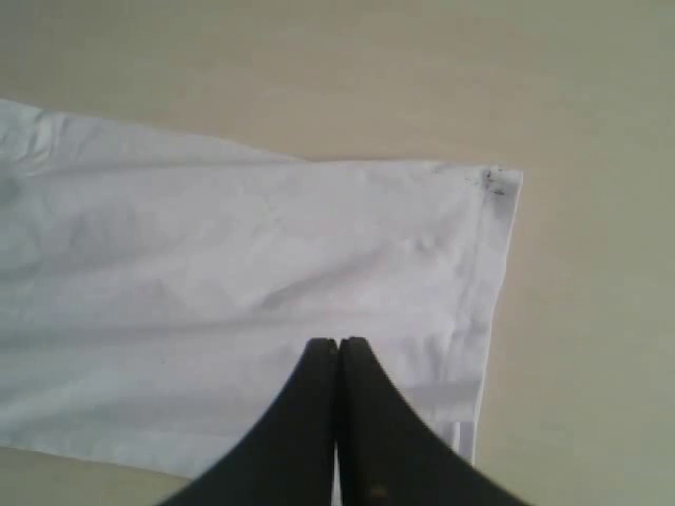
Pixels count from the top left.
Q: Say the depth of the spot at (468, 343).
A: 31.2 centimetres
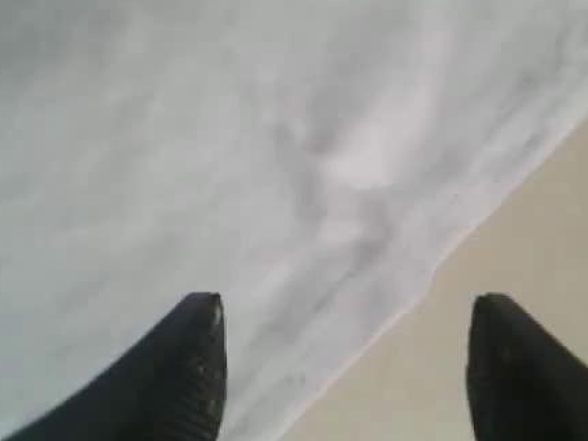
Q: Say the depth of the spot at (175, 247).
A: 18.5 centimetres
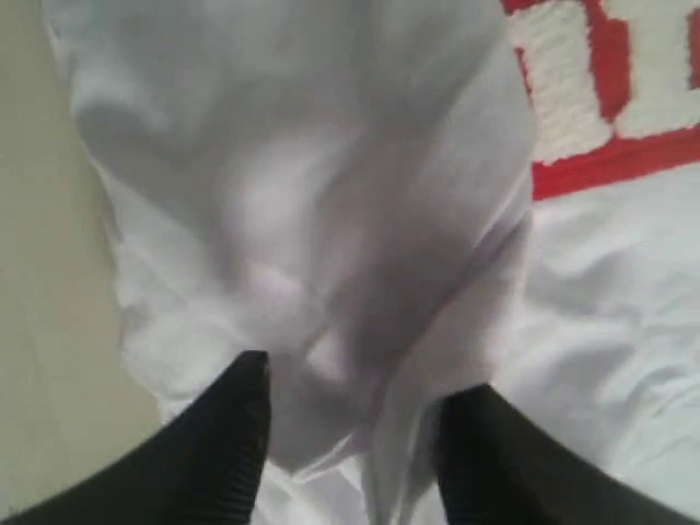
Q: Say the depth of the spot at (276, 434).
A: 13.5 centimetres
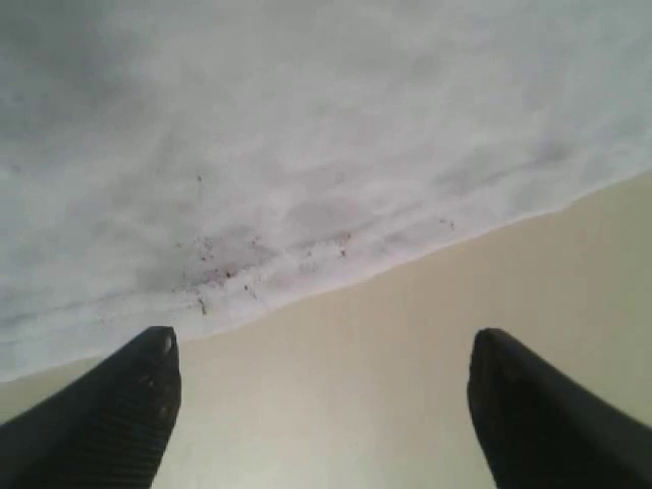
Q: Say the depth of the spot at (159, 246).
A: 16.0 centimetres
